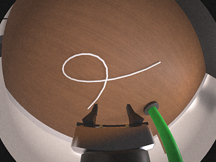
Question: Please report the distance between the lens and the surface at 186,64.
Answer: That's 9.7 inches.

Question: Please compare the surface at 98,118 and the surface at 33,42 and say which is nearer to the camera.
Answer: Pretty sure it's the surface at 33,42.

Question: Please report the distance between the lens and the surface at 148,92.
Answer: Its depth is about 12.0 inches.

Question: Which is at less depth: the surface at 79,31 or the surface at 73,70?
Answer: The surface at 79,31, by the look of it.

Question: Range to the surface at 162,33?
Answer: The surface at 162,33 sits about 7.8 inches away.

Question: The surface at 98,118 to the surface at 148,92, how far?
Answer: Straight line: 11.1 inches.

